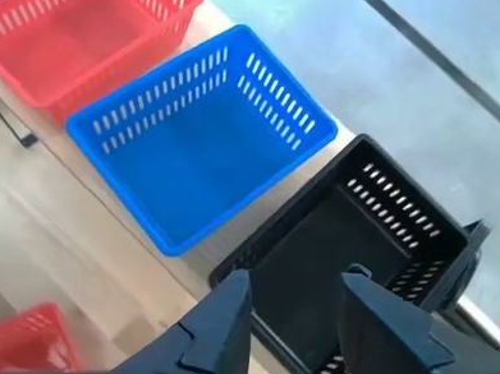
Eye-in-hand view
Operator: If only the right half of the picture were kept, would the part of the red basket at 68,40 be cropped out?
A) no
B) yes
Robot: B)
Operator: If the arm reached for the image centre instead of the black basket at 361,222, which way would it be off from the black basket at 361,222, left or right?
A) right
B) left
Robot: B)
